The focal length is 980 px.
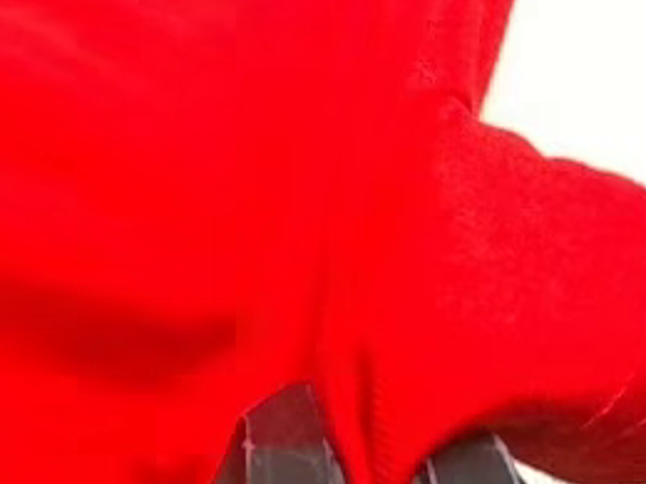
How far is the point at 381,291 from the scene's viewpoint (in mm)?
86

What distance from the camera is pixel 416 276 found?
0.085 metres

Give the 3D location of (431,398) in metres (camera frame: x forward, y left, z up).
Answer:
(0.073, -0.008, -0.012)

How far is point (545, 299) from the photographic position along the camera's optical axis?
0.268 feet

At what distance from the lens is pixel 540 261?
0.085 metres

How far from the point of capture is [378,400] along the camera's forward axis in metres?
0.074

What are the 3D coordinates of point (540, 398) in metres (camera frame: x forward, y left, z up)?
(0.075, -0.016, -0.012)

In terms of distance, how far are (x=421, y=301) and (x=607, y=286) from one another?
17 mm

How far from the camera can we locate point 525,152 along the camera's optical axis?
101 millimetres

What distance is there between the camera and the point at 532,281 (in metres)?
0.083

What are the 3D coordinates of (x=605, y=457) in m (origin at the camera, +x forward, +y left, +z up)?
(0.086, -0.024, -0.019)

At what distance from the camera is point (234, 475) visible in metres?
0.071

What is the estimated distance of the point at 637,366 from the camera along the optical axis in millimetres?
80
